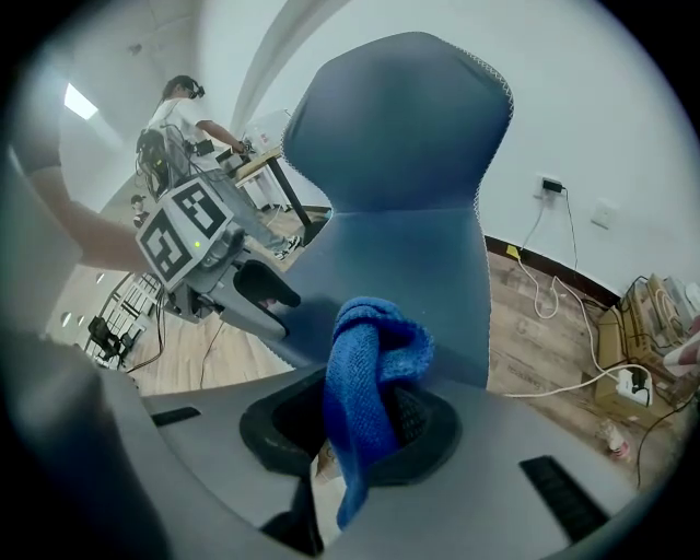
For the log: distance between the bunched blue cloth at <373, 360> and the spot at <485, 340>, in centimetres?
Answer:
15.7
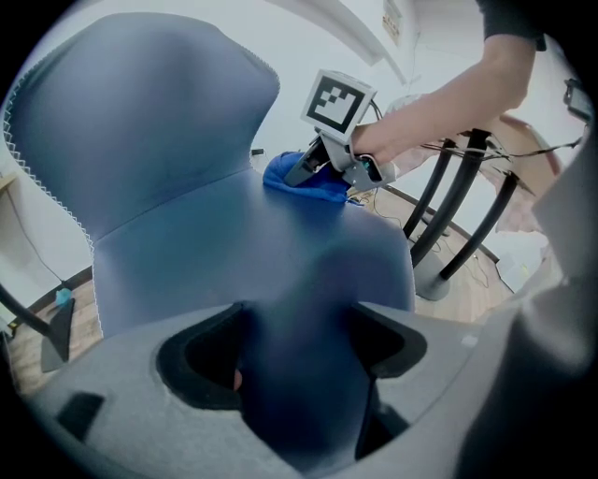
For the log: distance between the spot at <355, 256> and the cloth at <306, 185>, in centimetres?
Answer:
15.2
